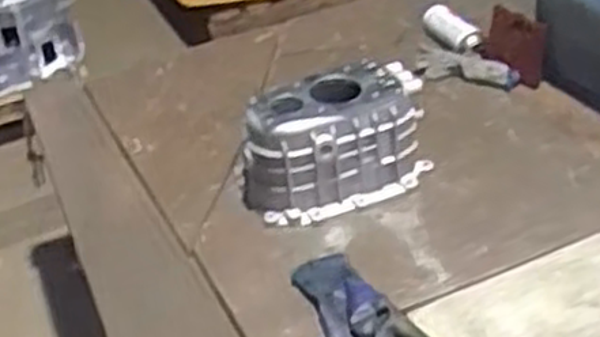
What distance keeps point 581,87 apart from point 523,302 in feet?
1.602

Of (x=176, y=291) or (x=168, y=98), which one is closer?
(x=176, y=291)

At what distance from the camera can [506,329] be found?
1.273 metres

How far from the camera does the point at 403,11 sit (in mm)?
2045

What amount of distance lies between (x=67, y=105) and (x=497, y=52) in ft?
2.694

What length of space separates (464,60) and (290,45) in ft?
1.256

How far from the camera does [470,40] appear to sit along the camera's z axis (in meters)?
1.852

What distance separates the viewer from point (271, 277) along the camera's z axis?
1.379 m

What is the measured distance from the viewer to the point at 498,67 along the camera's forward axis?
1.780m

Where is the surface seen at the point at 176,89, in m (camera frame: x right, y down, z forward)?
(-0.237, -0.153, 1.875)

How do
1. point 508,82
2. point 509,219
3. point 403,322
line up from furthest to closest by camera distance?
1. point 508,82
2. point 509,219
3. point 403,322

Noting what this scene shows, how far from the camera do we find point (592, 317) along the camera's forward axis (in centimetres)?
127.9

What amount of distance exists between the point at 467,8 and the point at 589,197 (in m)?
0.656

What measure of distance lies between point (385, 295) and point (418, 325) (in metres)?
0.057

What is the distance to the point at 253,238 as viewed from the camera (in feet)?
4.879

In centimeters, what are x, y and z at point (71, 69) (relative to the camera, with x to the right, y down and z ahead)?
(-62.7, -27.0, 267.3)

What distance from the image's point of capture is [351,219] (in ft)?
4.848

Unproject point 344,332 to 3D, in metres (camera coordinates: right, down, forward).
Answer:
(0.057, 0.208, 1.274)

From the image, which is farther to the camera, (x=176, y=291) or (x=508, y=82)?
(x=508, y=82)

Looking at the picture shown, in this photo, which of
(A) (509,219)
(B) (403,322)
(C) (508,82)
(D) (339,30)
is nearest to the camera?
(B) (403,322)

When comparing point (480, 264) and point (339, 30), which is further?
point (339, 30)

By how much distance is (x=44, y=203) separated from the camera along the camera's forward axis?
7.956ft

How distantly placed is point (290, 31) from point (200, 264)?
2.383 ft
